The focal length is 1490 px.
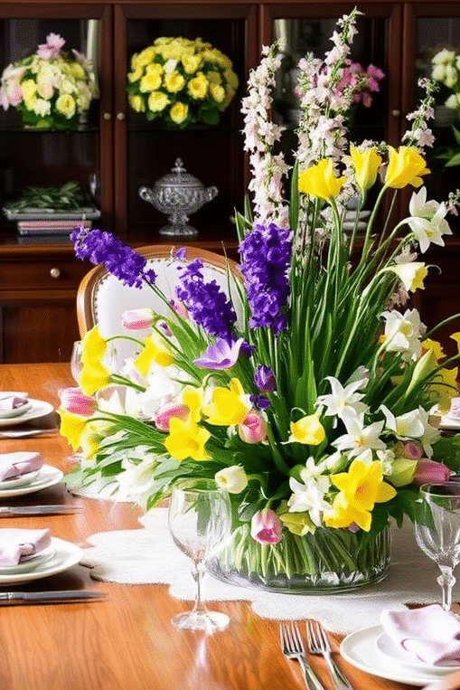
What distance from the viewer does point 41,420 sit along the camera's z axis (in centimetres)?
307

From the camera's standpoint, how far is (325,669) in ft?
5.80

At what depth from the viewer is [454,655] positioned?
1.74 meters

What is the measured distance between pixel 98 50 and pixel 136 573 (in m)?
3.50

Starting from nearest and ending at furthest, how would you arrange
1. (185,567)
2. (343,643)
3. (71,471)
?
1. (343,643)
2. (185,567)
3. (71,471)

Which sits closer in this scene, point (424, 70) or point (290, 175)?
point (290, 175)

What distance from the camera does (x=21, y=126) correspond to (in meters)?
5.42

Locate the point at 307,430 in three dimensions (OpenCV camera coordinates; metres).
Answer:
(0.10, 0.11, 1.90)

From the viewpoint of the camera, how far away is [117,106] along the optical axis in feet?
17.3

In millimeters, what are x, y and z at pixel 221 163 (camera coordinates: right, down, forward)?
(-31, -696, 5685)

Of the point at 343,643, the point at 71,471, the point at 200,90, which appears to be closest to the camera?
the point at 343,643

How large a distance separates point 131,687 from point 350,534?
0.45 metres

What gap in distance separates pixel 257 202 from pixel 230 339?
197mm

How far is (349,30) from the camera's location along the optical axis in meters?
1.98

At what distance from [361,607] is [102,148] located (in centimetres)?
353

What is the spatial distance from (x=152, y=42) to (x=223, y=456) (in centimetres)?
371

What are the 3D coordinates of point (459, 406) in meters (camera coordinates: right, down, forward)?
(0.48, 0.13, 3.12)

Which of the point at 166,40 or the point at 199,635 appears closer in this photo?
the point at 199,635

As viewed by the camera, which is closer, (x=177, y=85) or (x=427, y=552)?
(x=427, y=552)

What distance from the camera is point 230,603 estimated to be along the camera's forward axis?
2.01 meters

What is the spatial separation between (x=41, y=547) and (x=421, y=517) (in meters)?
0.55

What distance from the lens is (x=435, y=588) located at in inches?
81.4

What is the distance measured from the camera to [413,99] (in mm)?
5503
